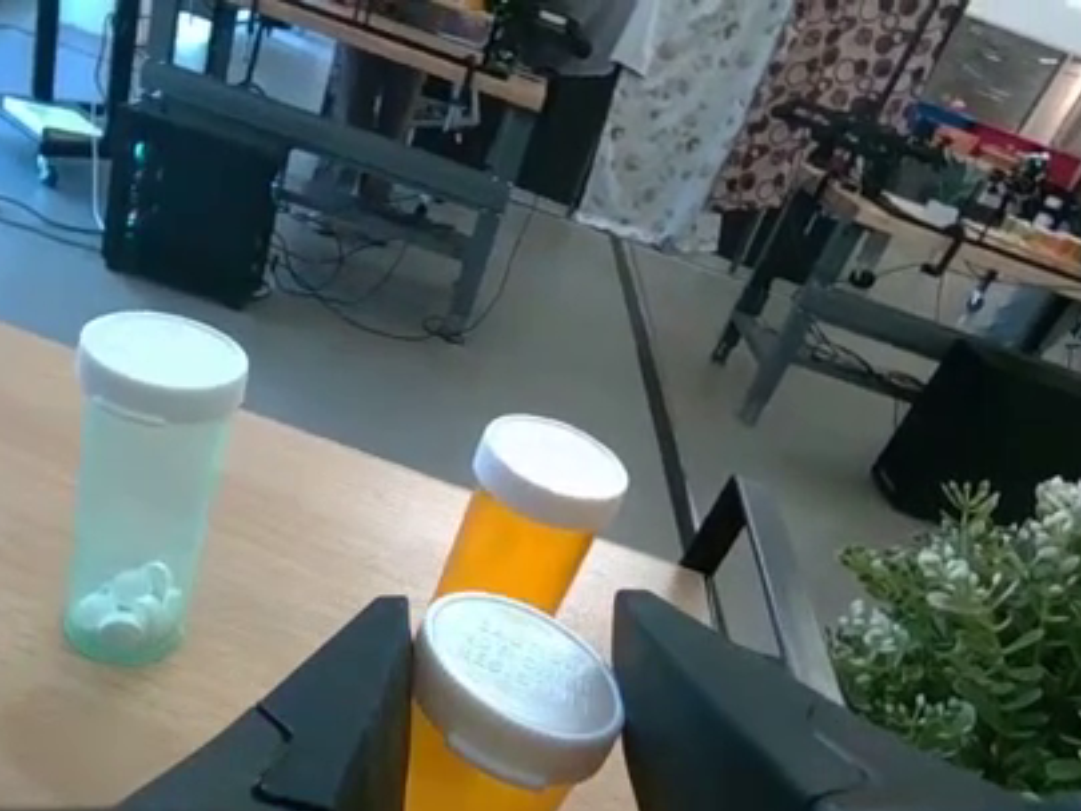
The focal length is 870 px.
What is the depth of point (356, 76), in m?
2.775
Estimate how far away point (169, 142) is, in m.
2.401
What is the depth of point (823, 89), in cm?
403.7
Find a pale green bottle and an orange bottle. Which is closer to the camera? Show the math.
Pale green bottle: at (150, 481), depth ≈ 14.1 cm
Orange bottle: at (489, 734), depth ≈ 9.4 cm
Comparison: 9.4 < 14.1
Answer: orange bottle
